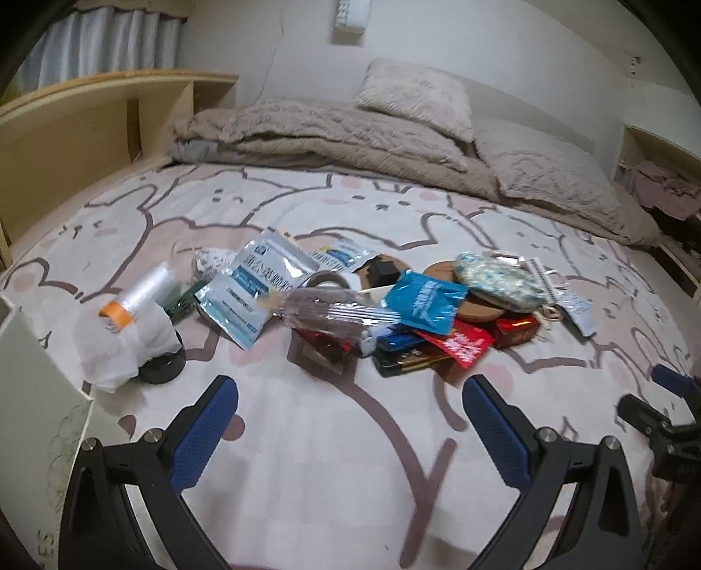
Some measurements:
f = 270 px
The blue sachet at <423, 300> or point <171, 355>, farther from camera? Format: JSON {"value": "blue sachet at <423, 300>"}
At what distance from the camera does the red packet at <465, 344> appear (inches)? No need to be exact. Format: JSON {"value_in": 8}
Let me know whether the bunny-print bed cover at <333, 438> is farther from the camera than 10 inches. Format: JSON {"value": false}
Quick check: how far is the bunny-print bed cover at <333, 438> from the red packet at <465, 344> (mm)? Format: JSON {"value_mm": 123}
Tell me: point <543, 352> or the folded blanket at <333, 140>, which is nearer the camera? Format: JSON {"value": "point <543, 352>"}
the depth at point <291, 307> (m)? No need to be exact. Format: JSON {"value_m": 0.19}
